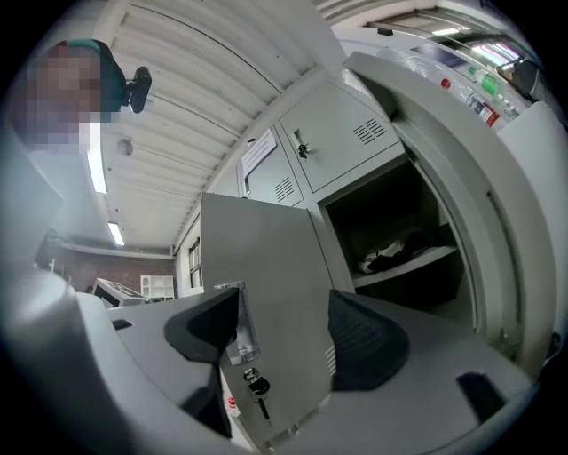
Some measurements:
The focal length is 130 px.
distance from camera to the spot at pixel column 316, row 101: 38.1 cm
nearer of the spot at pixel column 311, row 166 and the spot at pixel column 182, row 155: the spot at pixel column 311, row 166
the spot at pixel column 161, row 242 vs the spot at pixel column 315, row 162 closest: the spot at pixel column 315, row 162
